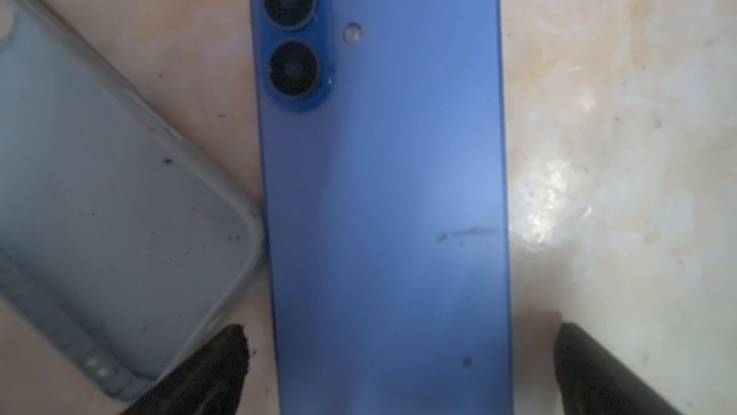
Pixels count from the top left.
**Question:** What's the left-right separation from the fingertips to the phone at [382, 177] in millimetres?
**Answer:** 4 mm to the left

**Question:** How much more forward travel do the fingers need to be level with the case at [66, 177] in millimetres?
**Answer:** 32 mm

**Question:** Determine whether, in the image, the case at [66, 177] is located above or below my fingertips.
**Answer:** above

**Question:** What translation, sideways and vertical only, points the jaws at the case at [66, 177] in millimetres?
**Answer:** 110 mm to the left; 37 mm up

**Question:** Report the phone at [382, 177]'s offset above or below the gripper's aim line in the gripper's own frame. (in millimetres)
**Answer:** 42 mm up

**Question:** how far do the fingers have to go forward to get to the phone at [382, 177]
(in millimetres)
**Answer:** 21 mm

